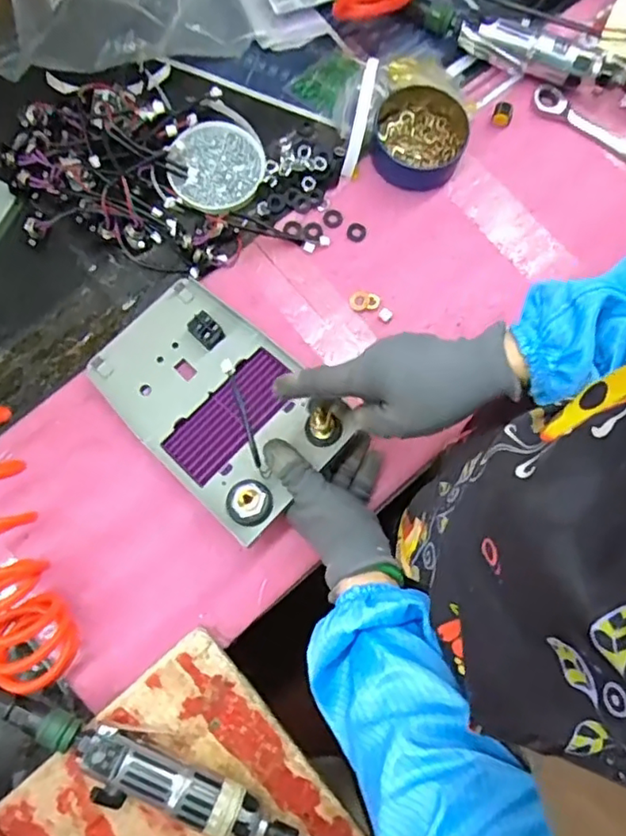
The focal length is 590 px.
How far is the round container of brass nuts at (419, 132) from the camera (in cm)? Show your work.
Edges: (421, 85), (421, 192)
Actual size ≈ 11.0 cm
Apparent size = 192 - 85 = 107 px
Depth = focal length · actual size / apparent size = 590 · 11.0 / 107 = 60.7 cm
